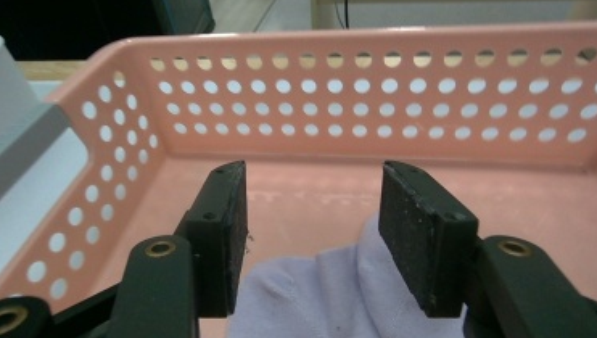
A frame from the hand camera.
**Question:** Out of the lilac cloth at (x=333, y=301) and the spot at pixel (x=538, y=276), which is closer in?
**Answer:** The spot at pixel (x=538, y=276).

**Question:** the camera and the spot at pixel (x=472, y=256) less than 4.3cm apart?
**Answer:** No.

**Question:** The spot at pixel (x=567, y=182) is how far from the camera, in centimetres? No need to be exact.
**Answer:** 20cm.

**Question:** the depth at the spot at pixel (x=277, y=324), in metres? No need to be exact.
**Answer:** 0.16m.

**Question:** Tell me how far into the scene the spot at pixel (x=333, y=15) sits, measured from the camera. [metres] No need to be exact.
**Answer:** 1.37m.

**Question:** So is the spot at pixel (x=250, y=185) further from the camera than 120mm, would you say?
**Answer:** Yes.

